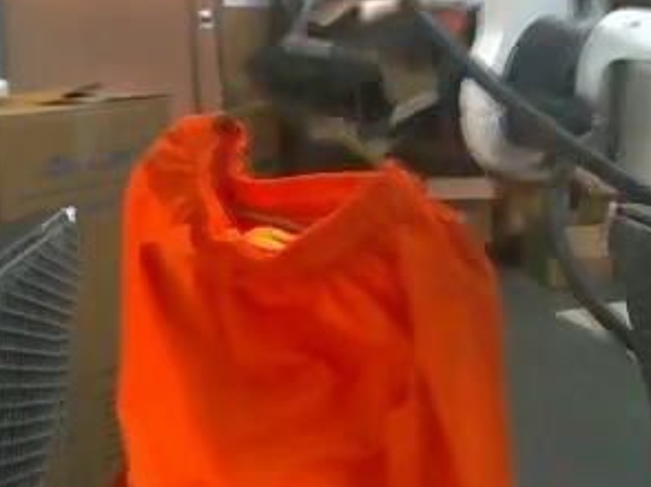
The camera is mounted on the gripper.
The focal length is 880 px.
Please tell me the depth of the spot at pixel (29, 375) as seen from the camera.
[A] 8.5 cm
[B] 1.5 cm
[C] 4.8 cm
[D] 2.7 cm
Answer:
A
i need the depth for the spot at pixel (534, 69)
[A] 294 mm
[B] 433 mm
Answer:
A
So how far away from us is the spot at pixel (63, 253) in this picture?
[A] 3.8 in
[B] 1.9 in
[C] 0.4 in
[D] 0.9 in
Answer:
A
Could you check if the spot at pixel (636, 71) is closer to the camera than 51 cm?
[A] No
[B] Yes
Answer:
B
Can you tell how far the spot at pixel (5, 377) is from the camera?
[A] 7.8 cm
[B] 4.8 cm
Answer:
A
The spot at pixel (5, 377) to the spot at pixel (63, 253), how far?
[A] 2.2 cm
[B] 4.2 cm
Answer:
A
